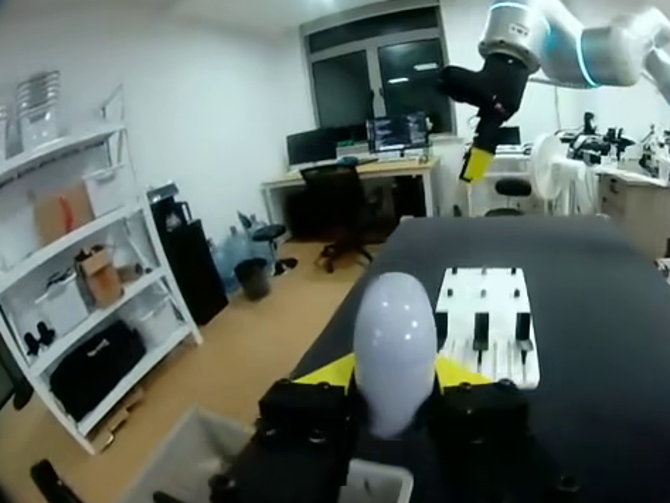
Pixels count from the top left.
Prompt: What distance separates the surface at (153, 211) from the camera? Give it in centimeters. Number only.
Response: 179.7

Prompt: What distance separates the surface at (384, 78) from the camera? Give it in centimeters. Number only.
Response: 287.1

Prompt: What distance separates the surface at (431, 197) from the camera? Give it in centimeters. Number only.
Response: 236.6

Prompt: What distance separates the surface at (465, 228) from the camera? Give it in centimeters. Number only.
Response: 78.4

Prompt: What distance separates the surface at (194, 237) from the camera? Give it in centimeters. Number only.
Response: 199.7

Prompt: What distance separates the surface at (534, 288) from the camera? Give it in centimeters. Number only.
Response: 44.7

